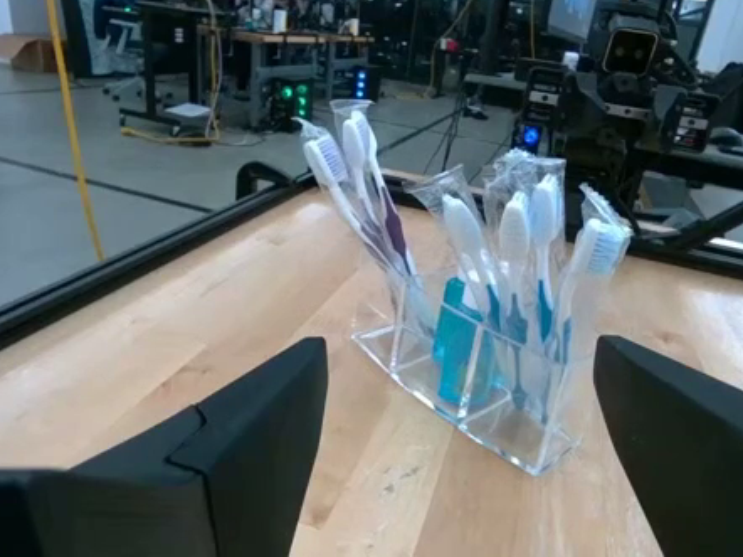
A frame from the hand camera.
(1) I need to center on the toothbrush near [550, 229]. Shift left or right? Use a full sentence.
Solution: The toothbrush near [550, 229] is positioned to the gripper's right.
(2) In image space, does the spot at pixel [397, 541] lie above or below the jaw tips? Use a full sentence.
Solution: The spot at pixel [397, 541] appears below the jaw tips in the photo.
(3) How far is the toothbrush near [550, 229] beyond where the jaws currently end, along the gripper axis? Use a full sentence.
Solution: Depth-wise, along the approach, the toothbrush near [550, 229] lies in front of the fingers by 18.3 cm.
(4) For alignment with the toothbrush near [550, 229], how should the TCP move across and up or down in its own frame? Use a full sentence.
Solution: In the gripper's own frame, pointing the fingers straight at the toothbrush near [550, 229] calls for a shift of 6.5 cm to the right and 2.9 cm down.
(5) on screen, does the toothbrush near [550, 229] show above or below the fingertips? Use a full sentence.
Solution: In the image, the toothbrush near [550, 229] is above the fingertips.
